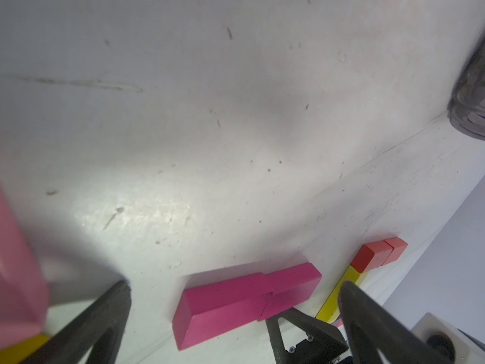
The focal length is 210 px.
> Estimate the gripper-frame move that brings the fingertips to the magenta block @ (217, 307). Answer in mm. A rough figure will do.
left: 11 / down: 27 / forward: 11
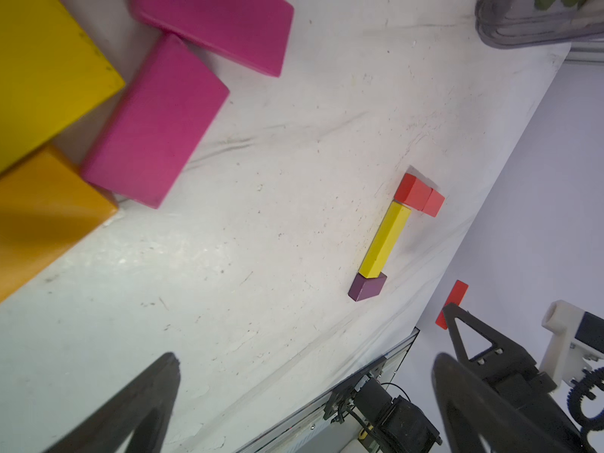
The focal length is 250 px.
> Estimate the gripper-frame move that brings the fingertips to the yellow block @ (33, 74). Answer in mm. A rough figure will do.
left: 81 / up: 91 / forward: 23
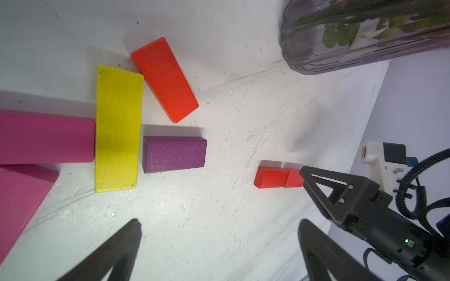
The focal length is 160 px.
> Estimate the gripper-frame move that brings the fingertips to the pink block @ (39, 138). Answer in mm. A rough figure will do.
left: 112 / up: 44 / forward: 24
